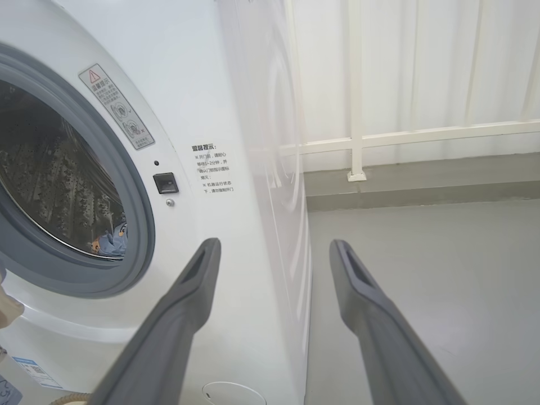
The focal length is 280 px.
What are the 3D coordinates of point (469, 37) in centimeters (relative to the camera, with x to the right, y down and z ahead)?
(61.0, -50.4, 82.4)

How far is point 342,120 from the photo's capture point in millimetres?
990

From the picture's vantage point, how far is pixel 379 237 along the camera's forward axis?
2.855 ft

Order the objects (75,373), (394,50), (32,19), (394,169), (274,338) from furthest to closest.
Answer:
1. (394,169)
2. (394,50)
3. (75,373)
4. (274,338)
5. (32,19)

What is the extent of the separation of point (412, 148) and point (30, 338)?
122.3cm

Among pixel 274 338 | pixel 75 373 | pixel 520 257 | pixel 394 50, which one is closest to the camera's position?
pixel 274 338

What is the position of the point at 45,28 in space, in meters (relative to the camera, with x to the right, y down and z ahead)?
(-0.188, -0.147, 0.220)

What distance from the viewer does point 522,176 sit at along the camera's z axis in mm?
898

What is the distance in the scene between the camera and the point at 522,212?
0.850 metres

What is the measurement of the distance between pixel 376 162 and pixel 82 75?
41.65 inches

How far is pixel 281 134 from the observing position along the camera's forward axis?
0.380 metres

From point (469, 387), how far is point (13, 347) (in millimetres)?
823

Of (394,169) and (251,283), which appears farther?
(394,169)

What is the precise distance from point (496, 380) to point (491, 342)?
0.082 meters

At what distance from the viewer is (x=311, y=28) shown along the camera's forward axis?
864 millimetres

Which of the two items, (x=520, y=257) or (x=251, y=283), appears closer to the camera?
(x=251, y=283)

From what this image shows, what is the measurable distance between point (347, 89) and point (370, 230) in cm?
48.1

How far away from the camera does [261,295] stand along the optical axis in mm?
308

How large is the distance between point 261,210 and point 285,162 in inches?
5.92

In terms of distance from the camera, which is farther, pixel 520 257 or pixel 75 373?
pixel 520 257

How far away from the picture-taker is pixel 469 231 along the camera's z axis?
818 millimetres

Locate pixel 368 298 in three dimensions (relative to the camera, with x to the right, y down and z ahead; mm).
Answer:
(26, 25, 73)

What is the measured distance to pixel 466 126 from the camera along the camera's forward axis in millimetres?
939
